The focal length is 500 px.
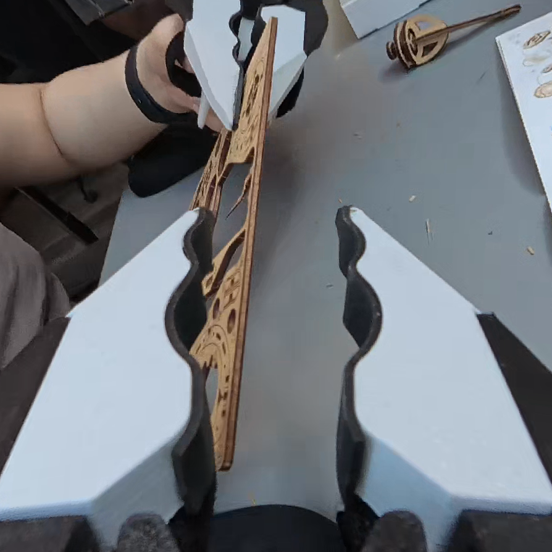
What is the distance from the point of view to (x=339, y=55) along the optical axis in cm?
44.1

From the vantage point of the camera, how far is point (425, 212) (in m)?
0.27

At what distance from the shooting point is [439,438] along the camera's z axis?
72 millimetres

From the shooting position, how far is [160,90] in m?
0.36

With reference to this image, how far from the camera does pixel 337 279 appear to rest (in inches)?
11.02

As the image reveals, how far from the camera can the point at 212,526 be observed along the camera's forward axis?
8.43 inches

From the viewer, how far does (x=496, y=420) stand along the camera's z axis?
0.243ft

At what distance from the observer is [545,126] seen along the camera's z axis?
239mm
